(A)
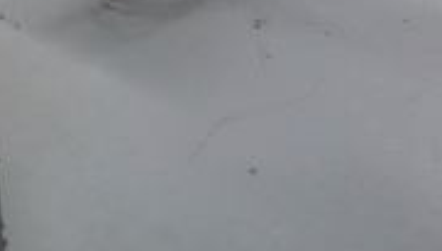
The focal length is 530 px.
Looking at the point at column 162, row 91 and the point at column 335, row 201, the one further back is the point at column 162, row 91.
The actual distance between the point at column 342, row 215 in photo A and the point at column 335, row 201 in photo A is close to 0.006 meters.
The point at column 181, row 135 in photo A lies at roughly 0.187 meters from the camera.
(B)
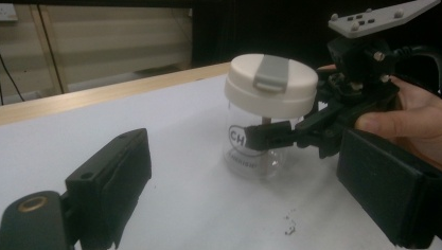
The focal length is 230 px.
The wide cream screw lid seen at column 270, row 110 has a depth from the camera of 0.187 meters.
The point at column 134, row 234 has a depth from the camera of 0.183 meters.
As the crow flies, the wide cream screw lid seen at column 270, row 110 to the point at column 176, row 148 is 0.137 meters.
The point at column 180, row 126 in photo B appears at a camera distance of 0.319 meters.
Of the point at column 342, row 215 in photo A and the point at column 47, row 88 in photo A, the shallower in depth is the point at column 342, row 215 in photo A.
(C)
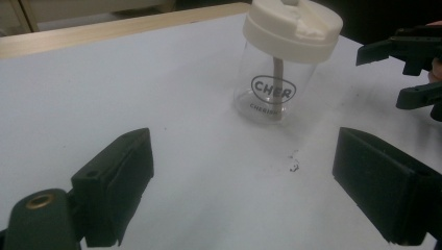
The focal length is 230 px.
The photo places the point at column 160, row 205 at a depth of 0.170 meters.
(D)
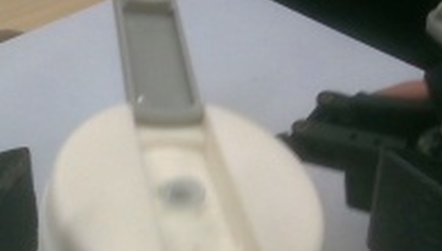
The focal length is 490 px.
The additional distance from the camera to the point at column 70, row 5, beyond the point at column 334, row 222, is 0.163 meters.
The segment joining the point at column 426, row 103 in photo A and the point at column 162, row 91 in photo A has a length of 0.099 meters.
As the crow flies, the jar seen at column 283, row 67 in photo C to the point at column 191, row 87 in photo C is 0.126 meters.
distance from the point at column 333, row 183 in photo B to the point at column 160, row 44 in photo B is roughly 1.643 meters
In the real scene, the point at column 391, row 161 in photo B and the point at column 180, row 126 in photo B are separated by 0.272 meters, point to point.
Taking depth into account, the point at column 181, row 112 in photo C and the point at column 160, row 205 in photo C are 0.106 meters apart.
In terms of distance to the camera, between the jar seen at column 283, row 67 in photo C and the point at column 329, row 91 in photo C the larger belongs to the point at column 329, row 91 in photo C.
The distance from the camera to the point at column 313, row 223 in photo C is 0.181 meters.
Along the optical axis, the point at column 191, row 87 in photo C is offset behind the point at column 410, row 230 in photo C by 0.217 meters.
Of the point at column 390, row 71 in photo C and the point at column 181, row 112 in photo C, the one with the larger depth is the point at column 390, row 71 in photo C.
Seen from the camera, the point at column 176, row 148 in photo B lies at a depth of 0.280 meters.
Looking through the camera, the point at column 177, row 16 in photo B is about 1.643 meters away.
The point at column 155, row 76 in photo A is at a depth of 0.212 meters.
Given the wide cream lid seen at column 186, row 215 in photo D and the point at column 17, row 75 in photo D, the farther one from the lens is the point at column 17, row 75 in photo D.
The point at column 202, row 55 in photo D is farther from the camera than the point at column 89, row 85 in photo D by 0.071 meters.
